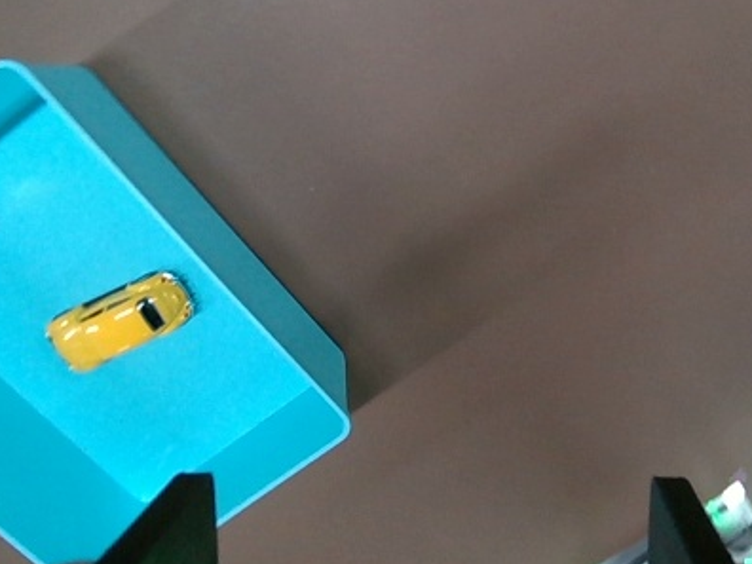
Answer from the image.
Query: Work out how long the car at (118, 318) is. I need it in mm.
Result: 107 mm.
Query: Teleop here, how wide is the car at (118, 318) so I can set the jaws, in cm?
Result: 4.5 cm.
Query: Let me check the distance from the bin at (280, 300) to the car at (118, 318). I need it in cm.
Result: 11.7 cm.
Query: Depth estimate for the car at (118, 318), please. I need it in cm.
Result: 53.7 cm.
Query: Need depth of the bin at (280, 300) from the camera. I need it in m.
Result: 0.547 m.
